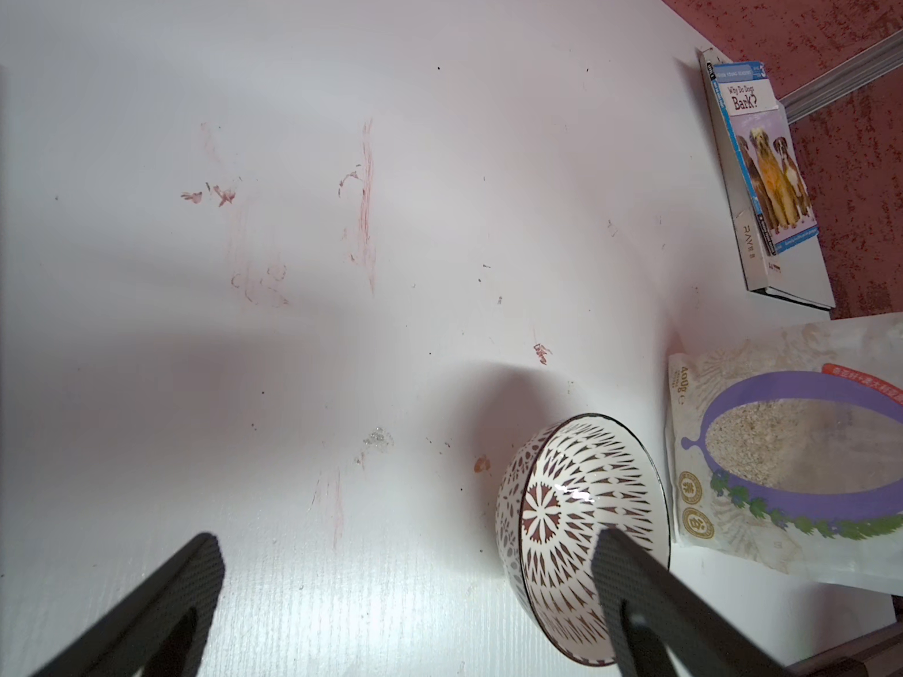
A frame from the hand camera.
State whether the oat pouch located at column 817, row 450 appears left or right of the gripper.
Right.
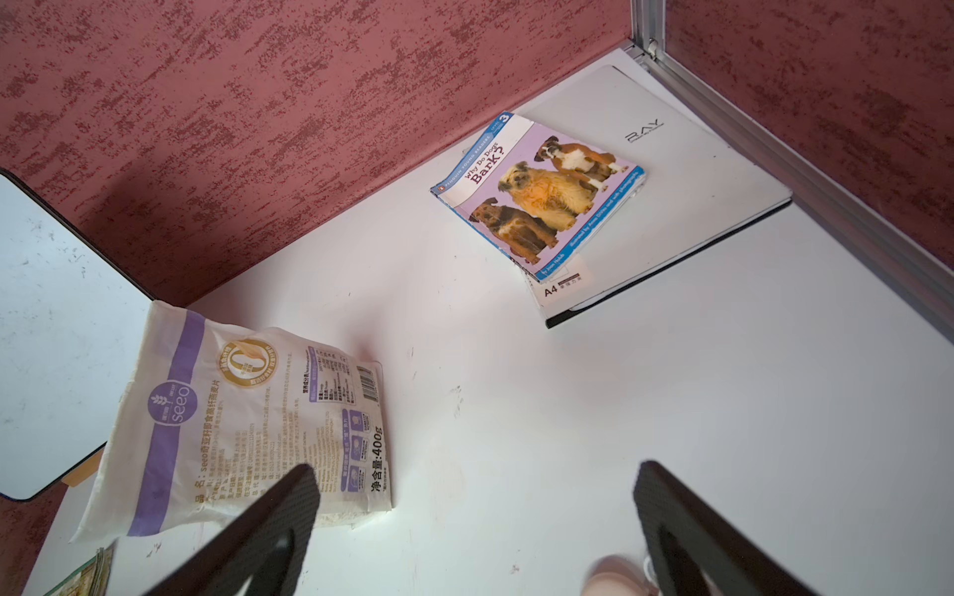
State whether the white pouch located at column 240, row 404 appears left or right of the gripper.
Left.
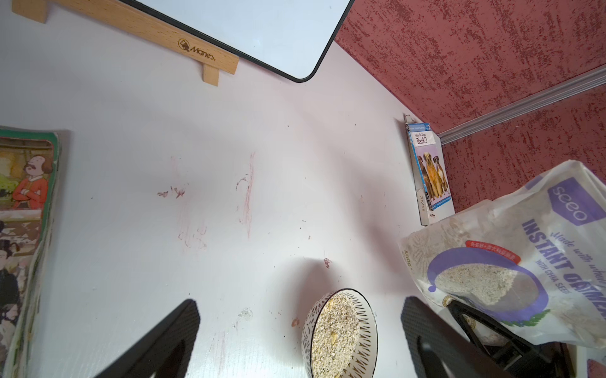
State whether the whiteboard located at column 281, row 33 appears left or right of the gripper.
Left.
